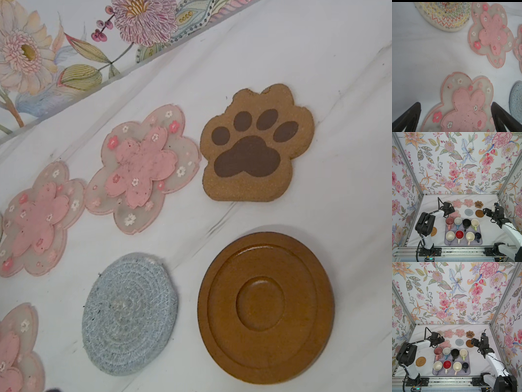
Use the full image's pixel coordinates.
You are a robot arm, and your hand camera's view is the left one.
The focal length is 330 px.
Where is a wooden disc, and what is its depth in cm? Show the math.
Location: (265, 307)
Edge pixels: (198, 308), (334, 308)
Size in the image = 334 - 198 = 136 px
Actual size ≈ 10.9 cm
Depth = focal length · actual size / size in the image = 330 · 10.9 / 136 = 26.4 cm
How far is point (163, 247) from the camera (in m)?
0.33
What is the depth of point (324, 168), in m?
0.28
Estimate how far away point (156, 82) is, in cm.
43.0
